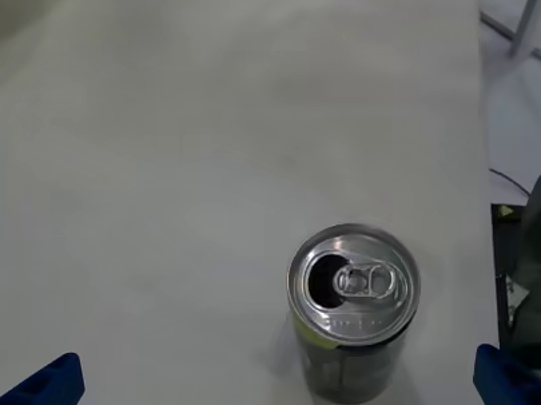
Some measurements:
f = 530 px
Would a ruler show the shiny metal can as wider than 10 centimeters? no
